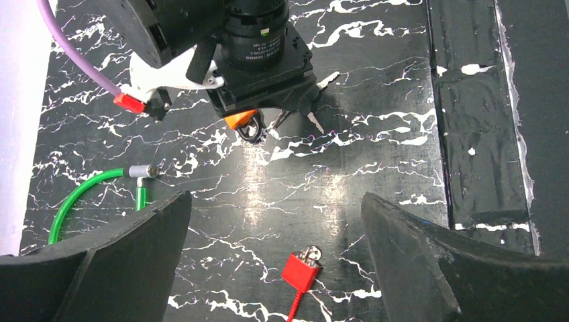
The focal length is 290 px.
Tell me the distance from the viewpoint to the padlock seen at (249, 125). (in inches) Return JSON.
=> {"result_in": 15.5}
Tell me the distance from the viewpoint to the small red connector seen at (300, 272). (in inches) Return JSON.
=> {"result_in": 12.4}
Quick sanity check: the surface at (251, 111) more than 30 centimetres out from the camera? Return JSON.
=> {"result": true}
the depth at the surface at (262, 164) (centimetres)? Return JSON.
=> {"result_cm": 37.8}
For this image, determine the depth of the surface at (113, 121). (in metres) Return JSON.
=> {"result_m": 0.497}
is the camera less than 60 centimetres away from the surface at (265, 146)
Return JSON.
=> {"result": true}
